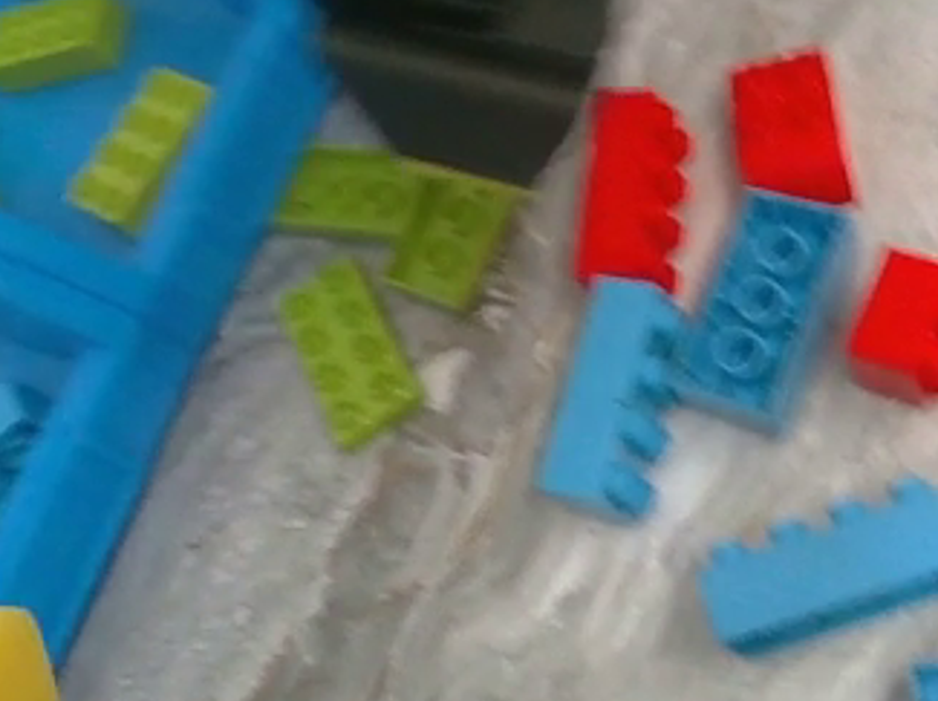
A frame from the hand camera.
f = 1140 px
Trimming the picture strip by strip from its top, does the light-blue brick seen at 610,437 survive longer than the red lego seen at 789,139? yes
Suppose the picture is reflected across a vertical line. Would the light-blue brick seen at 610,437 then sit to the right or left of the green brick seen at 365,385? left
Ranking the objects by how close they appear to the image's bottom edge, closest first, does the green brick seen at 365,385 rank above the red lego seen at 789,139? yes
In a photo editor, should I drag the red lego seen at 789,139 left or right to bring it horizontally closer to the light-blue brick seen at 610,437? left
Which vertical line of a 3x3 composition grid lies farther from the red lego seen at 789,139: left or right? left
